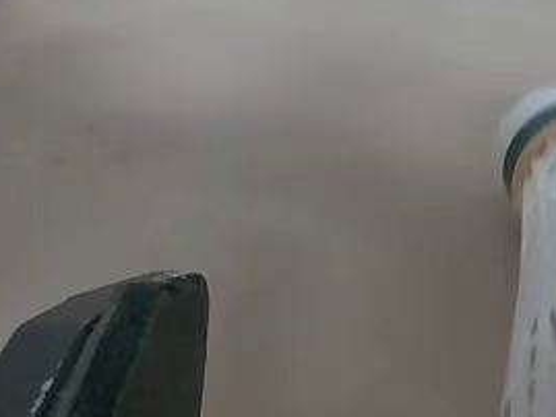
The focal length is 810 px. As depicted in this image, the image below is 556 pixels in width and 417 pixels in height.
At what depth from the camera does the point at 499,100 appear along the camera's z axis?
166mm

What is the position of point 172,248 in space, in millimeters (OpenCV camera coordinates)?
(-21, 8, 171)

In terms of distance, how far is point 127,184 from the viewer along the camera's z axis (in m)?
0.191

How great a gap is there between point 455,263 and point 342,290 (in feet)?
0.069

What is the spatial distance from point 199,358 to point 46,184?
0.116m

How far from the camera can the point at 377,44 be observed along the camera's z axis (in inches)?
7.62

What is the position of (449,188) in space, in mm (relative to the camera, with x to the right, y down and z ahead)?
(33, -4, 155)

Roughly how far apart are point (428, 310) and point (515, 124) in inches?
1.71

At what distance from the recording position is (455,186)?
155mm

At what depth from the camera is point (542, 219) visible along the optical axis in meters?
0.137

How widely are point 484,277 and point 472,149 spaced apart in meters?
0.031

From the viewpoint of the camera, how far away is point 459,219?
150 mm

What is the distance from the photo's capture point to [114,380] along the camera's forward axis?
7.1cm

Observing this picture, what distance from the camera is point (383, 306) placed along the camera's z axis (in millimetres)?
142

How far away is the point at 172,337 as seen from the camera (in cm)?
8.6

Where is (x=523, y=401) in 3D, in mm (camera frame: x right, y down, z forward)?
(38, 30, 122)
